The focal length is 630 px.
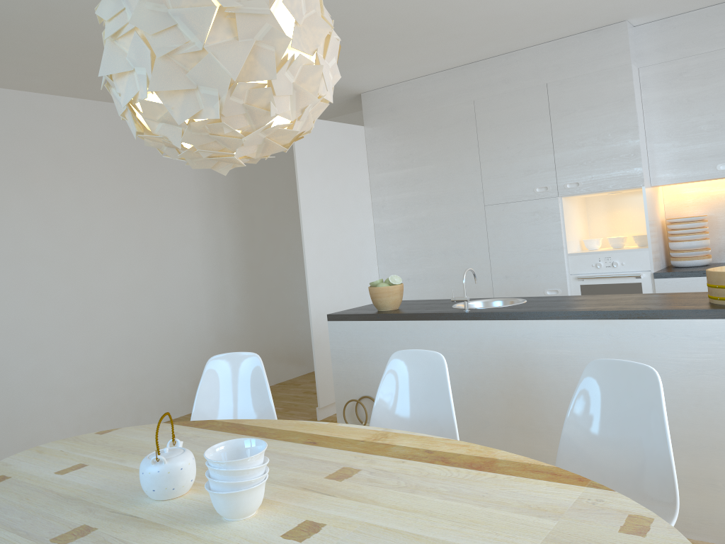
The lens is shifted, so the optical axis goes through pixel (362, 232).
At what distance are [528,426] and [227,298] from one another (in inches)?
144

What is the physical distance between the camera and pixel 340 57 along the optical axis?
14.9ft

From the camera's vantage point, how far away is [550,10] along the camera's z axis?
3994mm

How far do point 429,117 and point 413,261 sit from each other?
4.06ft

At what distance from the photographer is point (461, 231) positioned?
515cm

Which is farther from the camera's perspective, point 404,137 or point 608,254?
point 404,137

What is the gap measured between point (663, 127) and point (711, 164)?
41 centimetres

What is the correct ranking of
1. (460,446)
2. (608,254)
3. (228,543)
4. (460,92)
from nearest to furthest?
(228,543) → (460,446) → (608,254) → (460,92)

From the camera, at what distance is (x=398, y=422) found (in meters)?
2.51

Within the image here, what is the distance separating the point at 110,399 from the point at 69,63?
2565 millimetres

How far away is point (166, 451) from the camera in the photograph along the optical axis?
5.56ft

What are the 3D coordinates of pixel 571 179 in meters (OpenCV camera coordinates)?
(1.53, -0.39, 4.61)

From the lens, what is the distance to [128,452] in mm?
2107

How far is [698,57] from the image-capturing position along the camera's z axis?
4.26 meters

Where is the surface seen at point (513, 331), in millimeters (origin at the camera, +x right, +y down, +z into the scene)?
(726, 474, 3011)

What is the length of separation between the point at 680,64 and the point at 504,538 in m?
4.02

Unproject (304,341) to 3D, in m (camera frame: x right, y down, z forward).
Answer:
(-0.63, 1.18, 6.80)

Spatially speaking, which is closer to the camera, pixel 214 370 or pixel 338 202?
pixel 214 370

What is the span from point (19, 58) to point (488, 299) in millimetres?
3239

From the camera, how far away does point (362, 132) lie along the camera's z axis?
567 cm

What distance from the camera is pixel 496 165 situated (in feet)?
16.2

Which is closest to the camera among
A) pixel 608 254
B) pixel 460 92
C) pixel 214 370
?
pixel 214 370
